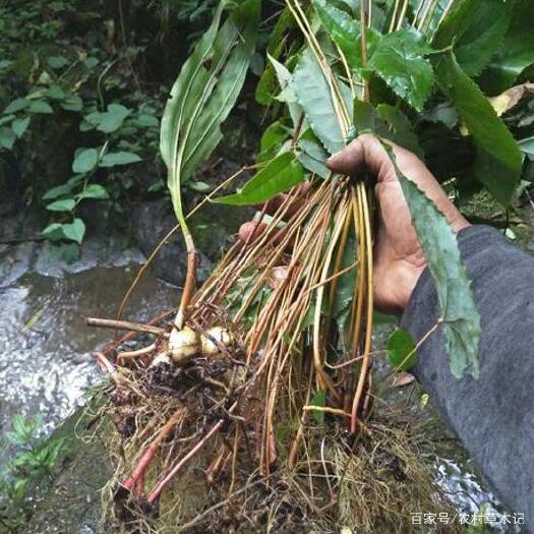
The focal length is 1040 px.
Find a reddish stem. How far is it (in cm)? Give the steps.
Location: (181, 464)
Endpoints: (147, 502), (222, 419)
Apparent span = sqrt((222 - 147)**2 + (502 - 419)**2) = 112 px
Actual span ~ 9.0 cm
Depth = focal length * actual span / apparent span = 1040 * 9.0 / 112 = 83.6 cm
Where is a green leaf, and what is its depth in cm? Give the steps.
Location: (447, 279)
Endpoints: (392, 153), (477, 376)
Apparent span = sqrt((477 - 392)**2 + (376 - 153)**2) = 239 px
Actual span ~ 18.1 cm
Depth = focal length * actual span / apparent span = 1040 * 18.1 / 239 = 78.8 cm
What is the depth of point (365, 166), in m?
0.955
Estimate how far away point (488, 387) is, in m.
0.820
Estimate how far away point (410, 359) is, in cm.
89.8
